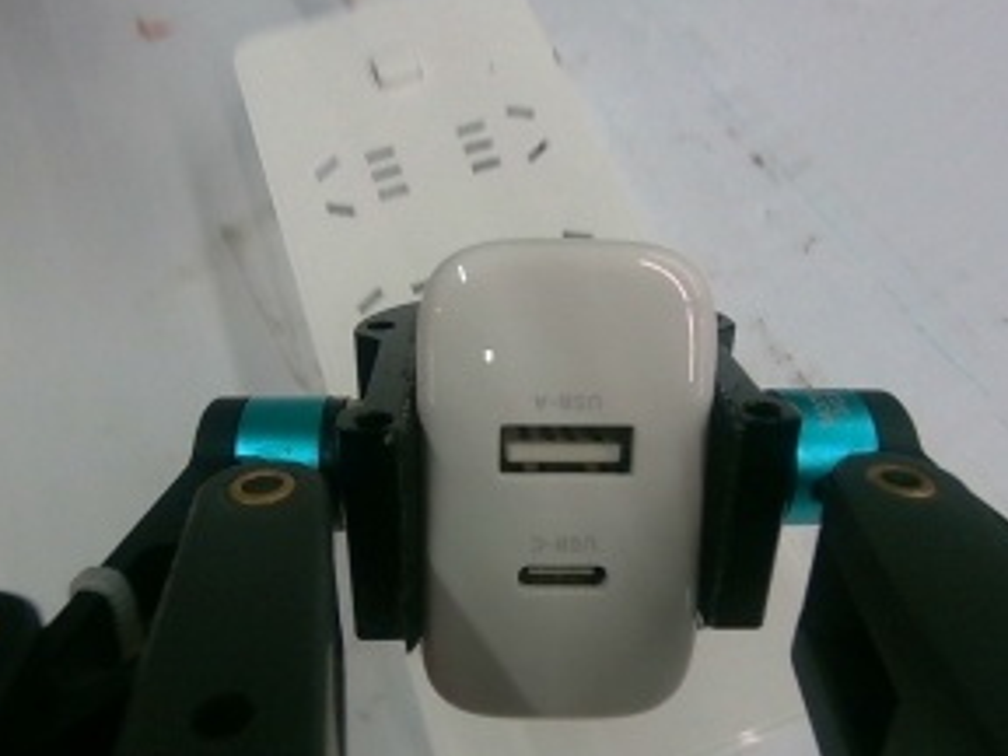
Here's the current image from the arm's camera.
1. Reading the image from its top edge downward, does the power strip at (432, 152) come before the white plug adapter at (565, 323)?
yes
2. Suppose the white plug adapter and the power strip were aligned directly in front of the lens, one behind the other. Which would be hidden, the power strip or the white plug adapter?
the power strip
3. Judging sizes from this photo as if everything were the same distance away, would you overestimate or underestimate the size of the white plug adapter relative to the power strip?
overestimate
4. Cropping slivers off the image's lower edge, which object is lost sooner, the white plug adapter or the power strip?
the white plug adapter
